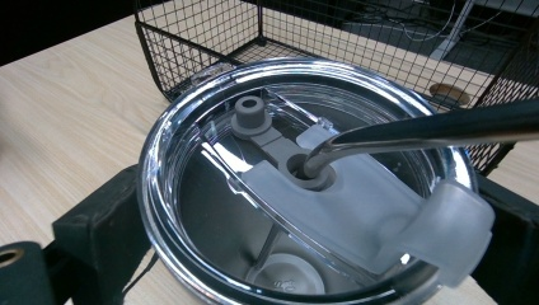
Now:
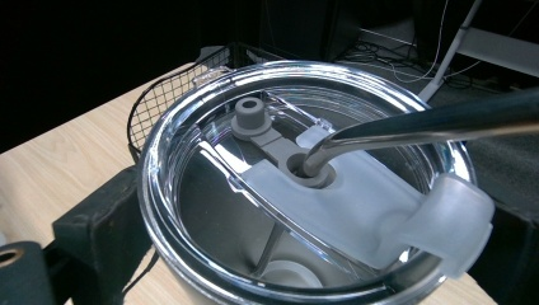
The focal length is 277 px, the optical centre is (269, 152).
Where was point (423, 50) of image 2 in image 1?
[436, 8]
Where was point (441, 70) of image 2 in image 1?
[456, 28]
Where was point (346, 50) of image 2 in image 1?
[354, 11]
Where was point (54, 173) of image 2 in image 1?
[49, 87]
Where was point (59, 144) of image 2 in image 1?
[53, 62]
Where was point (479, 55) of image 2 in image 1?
[499, 6]
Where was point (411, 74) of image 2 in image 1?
[423, 33]
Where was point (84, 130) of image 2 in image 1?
[82, 49]
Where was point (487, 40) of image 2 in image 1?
out of view
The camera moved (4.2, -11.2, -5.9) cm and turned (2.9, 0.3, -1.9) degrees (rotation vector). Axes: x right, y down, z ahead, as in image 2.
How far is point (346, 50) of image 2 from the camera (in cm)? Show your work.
Same point in image 1: (354, 11)
Lens distortion: small
Corrected for the turn = (354, 11) rotated by (-2.9, -0.3, 1.9) degrees = (355, 31)
Disparity in y = 31 - 50 = -19 px
Pixels from centre = 31 - 152 = -121 px
Depth = (focal length · move down - pixels from centre · move ahead) / disparity = (277 · (-11.2) - (-121) · (-5.9)) / (-19) = (-3102.4 - 713.9) / (-19) = -3816.3 / (-19) = 200.9 cm
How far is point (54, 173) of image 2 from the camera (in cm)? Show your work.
Same point in image 1: (49, 87)
Lens distortion: small
Corrected for the turn = (49, 87) rotated by (-2.9, -0.3, 1.9) degrees = (51, 94)
Disparity in y = 94 - 173 = -79 px
Pixels from centre = 94 - 152 = -58 px
Depth = (focal length · move down - pixels from centre · move ahead) / disparity = (277 · (-11.2) - (-58) · (-5.9)) / (-79) = (-3102.4 - 342.2) / (-79) = -3444.6 / (-79) = 43.6 cm
